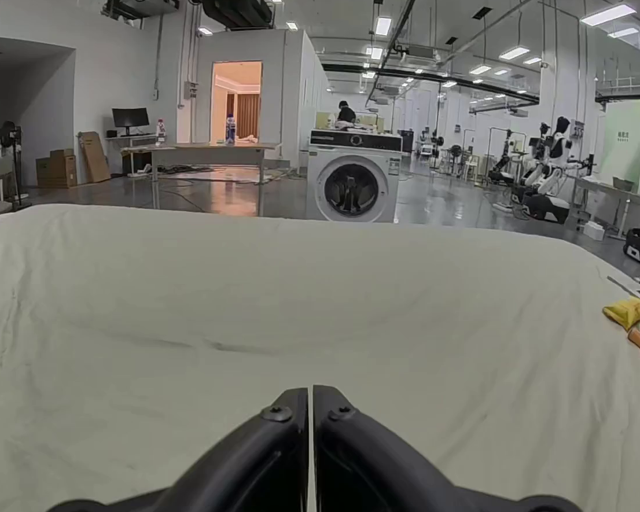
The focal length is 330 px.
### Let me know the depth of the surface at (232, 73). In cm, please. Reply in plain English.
Roughly 646.1 cm from the viewpoint.

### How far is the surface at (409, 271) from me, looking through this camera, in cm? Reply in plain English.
It's about 62.5 cm away.

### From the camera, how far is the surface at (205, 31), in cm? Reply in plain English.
Maybe 574.1 cm.

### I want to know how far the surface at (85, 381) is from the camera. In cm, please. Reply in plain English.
Maybe 28.0 cm.

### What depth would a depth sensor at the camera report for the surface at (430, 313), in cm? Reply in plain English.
It's 47.6 cm away.

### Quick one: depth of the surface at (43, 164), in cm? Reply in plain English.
410.8 cm or so.

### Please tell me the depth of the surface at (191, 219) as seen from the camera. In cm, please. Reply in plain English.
The surface at (191, 219) sits about 86.6 cm away.

